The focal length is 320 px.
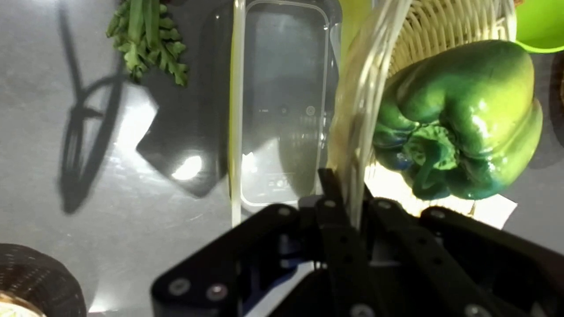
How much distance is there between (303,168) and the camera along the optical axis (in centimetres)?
33.4

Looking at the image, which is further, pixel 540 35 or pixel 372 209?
pixel 540 35

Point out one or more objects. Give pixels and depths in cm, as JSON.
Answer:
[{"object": "green pepper", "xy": [462, 119], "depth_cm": 13.2}]

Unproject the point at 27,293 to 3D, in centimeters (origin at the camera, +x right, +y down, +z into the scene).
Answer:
(-22.0, 11.5, 27.9)

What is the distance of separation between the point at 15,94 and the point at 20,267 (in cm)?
14.6

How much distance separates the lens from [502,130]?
133 millimetres

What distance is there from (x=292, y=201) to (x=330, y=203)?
0.700ft

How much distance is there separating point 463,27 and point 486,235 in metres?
0.125

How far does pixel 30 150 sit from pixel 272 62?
8.36 inches

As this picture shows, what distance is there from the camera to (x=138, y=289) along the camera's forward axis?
0.312 metres

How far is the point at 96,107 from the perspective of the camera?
0.869 ft

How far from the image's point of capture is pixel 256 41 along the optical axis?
28.9 cm

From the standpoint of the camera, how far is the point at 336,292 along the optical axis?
0.244ft

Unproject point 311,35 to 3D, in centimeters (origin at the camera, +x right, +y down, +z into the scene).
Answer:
(2.6, -11.6, 30.2)

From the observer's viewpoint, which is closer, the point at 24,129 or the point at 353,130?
the point at 353,130

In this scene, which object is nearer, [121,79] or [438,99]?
[438,99]

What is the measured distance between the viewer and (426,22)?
18.5 centimetres

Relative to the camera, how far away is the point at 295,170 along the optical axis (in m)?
0.332
